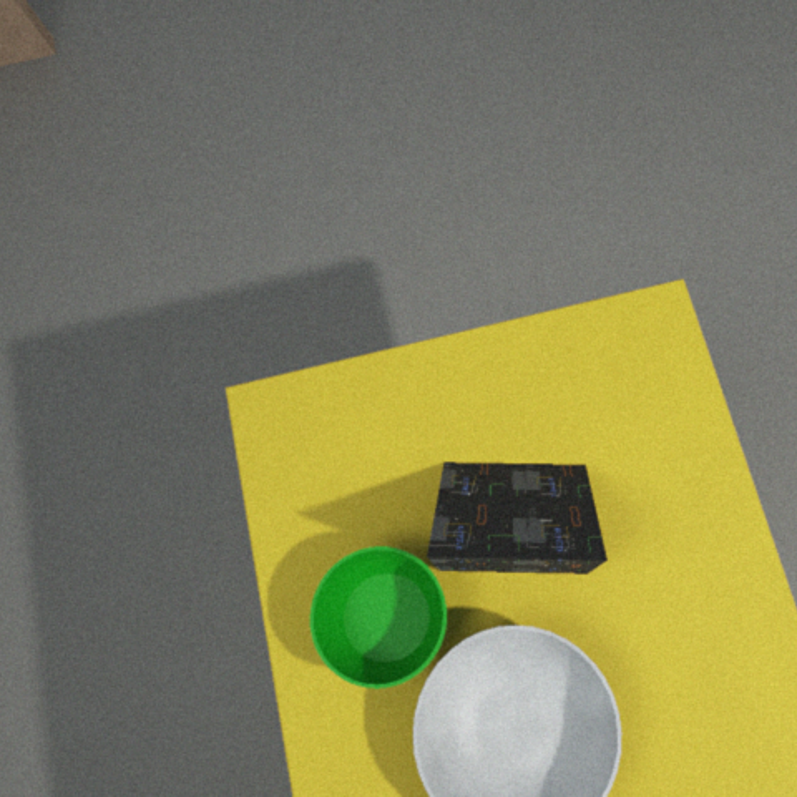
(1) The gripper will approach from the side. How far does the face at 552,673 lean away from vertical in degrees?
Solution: 50 deg.
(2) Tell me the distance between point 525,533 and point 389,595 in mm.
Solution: 182 mm.
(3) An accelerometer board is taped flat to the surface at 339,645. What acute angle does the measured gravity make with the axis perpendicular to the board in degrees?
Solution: 69 deg.
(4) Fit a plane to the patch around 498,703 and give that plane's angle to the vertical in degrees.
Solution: 90 deg.
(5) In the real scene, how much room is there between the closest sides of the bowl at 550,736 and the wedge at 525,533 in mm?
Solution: 51 mm.
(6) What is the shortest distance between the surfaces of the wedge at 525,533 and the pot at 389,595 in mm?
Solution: 5 mm.
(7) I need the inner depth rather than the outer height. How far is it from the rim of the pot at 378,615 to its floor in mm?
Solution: 57 mm.
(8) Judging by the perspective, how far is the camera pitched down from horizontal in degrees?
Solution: 73 deg.
